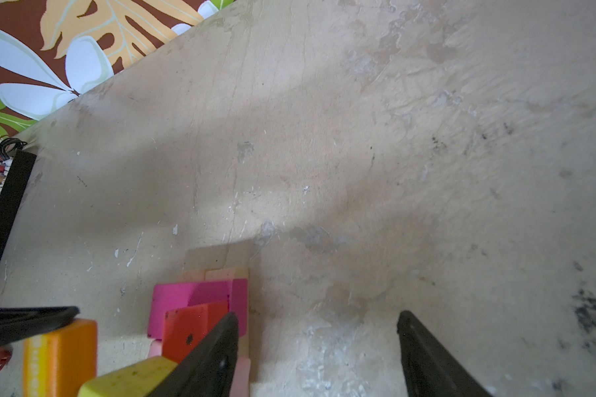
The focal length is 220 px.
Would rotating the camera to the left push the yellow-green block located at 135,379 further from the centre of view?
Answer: no
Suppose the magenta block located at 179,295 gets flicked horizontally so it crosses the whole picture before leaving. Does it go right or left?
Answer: right
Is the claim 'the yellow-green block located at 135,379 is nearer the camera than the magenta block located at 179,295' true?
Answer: yes
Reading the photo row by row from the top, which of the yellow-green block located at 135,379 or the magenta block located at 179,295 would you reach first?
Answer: the magenta block
